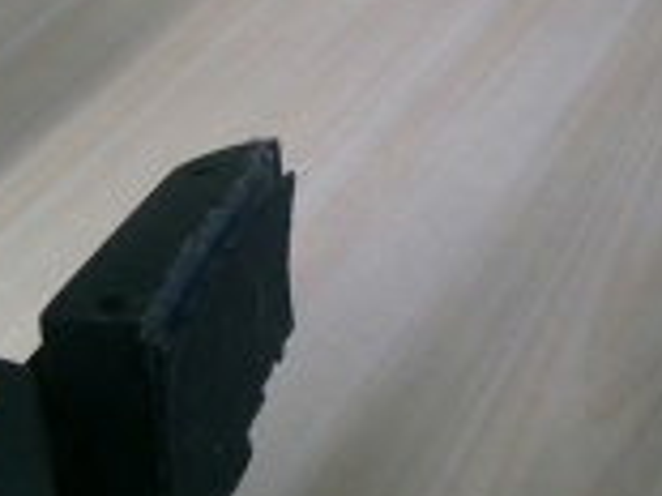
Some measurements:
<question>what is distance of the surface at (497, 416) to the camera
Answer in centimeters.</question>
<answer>around 16.5 centimeters</answer>
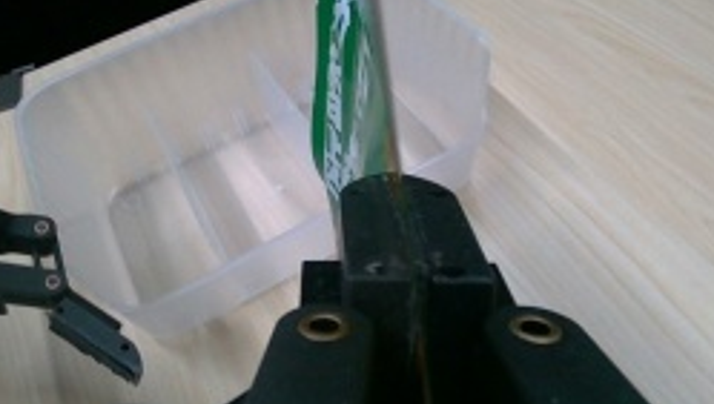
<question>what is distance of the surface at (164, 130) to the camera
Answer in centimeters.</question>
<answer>around 39.5 centimeters</answer>
